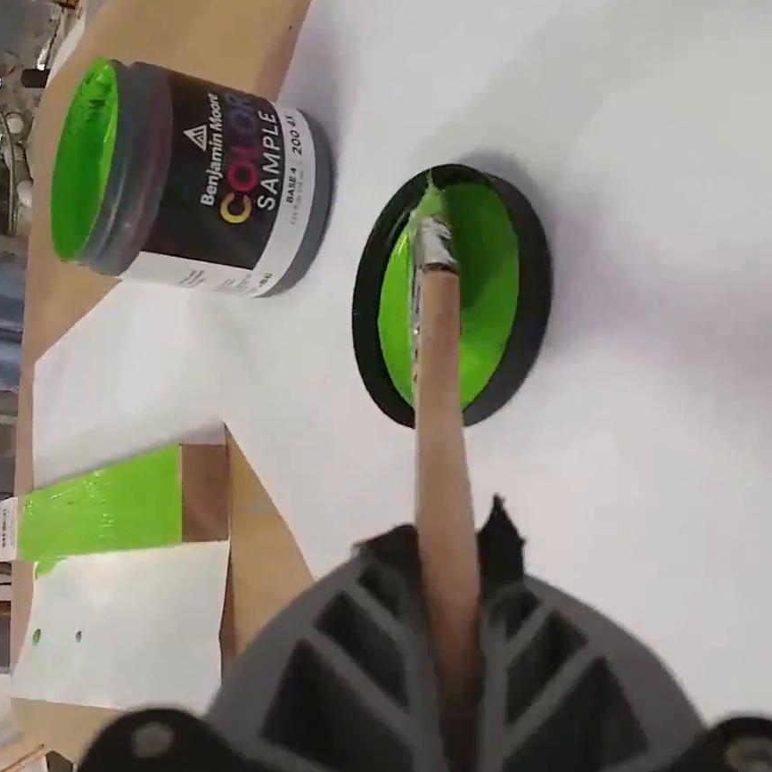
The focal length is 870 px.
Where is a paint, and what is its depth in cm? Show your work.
Position in the image: (186, 180)
Edges: (169, 284), (212, 84)
Apparent size = √((212 - 169)² + (284 - 84)²) = 205 px
Actual size ≈ 6.7 cm
Depth = focal length · actual size / apparent size = 870 · 6.7 / 205 = 28.4 cm
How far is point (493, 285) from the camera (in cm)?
22.5
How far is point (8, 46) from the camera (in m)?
1.544
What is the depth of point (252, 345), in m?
0.333
